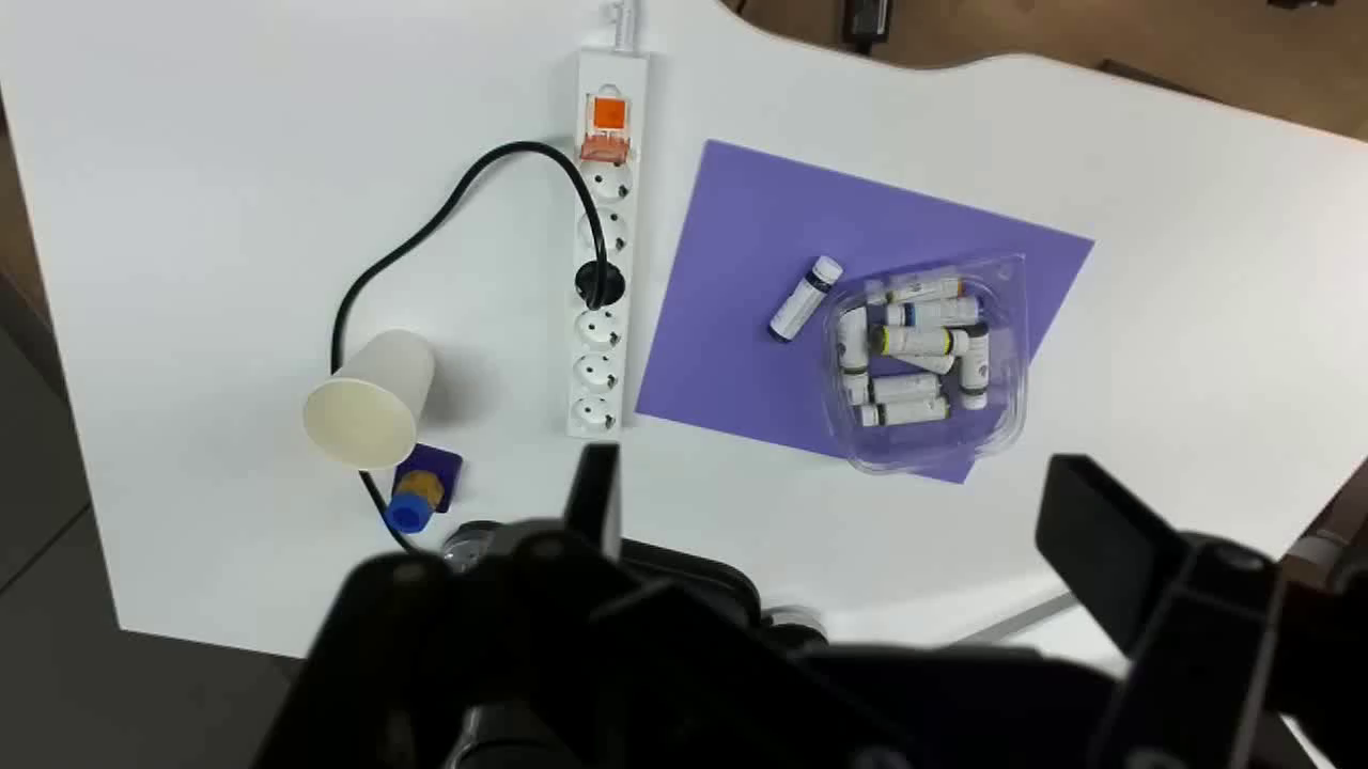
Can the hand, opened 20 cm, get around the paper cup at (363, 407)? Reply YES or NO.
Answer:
YES
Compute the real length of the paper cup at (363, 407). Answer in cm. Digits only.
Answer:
11.7
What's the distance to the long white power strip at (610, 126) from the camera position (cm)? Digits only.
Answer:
55.7
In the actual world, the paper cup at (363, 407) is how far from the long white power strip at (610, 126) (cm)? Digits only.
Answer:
27.6
